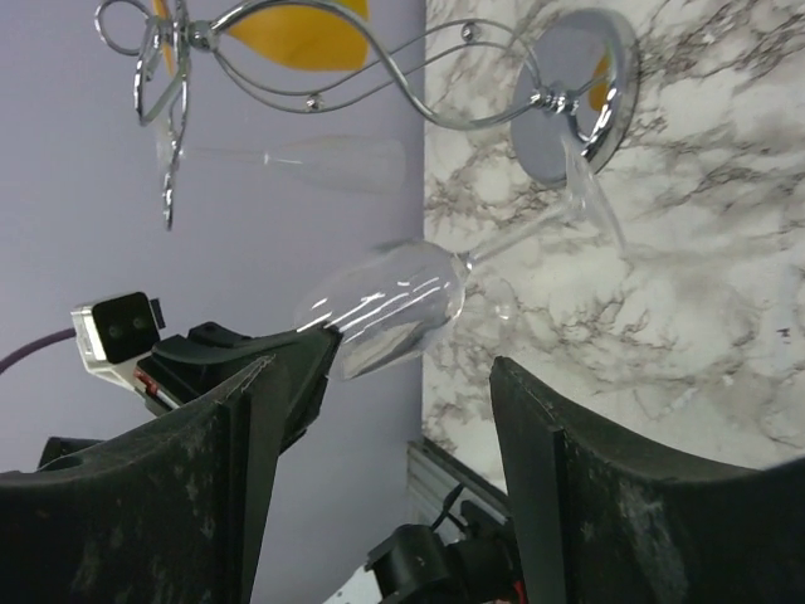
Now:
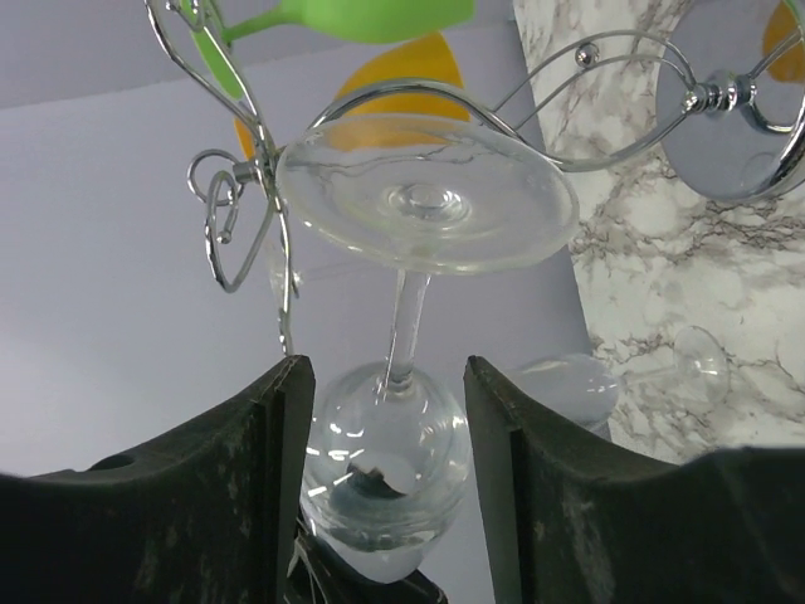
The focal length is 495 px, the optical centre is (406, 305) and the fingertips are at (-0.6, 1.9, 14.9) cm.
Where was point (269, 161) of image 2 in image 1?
[185, 28]
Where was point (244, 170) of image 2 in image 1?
[162, 28]
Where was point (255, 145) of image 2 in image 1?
[176, 7]
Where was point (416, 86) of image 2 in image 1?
[328, 5]
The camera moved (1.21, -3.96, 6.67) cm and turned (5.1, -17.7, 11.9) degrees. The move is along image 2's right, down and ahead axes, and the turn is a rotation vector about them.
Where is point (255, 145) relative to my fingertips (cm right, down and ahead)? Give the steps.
Same point in image 1: (176, 7)
Lens distortion: too large to triangulate
Depth by eye: about 28.4 cm
Right of the camera = (x - centre x) * depth / focal length = (255 - 406) * 28.4 / 495 = -8.7 cm
Down from the camera = (y - centre y) * depth / focal length = (145 - 305) * 28.4 / 495 = -9.2 cm
From the fingertips = (right, down, depth) - fingertips = (-8.7, -9.2, 28.4) - (-0.6, 1.9, 14.9) = (-8.1, -11.1, 13.5) cm
Between the fingers? no
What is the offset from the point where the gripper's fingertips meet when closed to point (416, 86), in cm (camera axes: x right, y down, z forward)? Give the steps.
Same point in image 1: (328, 5)
Lens distortion: small, but the parallax is too slight for a reliable depth
Depth by eye: about 28.0 cm
Right of the camera = (x - centre x) * depth / focal length = (416 - 406) * 28.0 / 495 = 0.6 cm
Down from the camera = (y - centre y) * depth / focal length = (86 - 305) * 28.0 / 495 = -12.4 cm
From the fingertips = (right, down, depth) - fingertips = (0.6, -12.4, 28.0) - (-0.6, 1.9, 14.9) = (1.2, -14.3, 13.1) cm
Between the fingers? no
